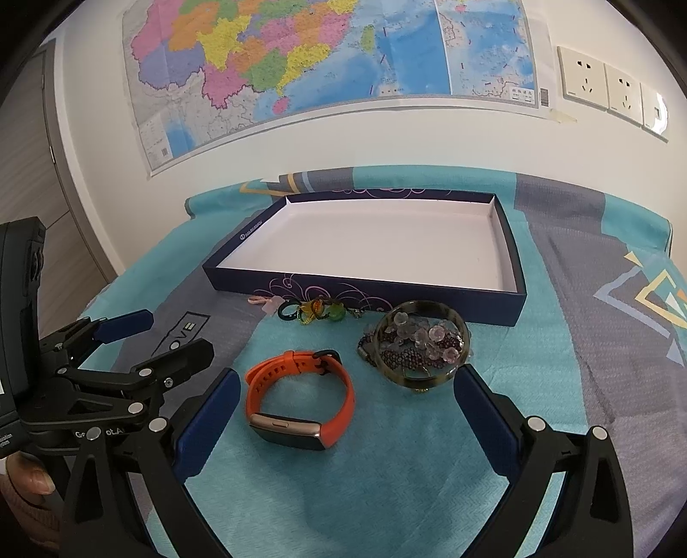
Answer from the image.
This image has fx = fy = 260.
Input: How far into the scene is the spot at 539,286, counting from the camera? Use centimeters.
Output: 18.8 centimeters.
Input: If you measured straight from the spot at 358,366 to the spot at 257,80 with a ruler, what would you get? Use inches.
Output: Approximately 18.9 inches.
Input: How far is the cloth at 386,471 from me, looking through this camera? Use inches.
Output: Depth: 4.5 inches.
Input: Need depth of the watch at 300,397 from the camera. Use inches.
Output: 6.2 inches from the camera.
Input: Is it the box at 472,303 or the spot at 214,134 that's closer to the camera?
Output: Closer: the box at 472,303
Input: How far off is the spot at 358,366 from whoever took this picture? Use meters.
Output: Depth: 0.169 meters.
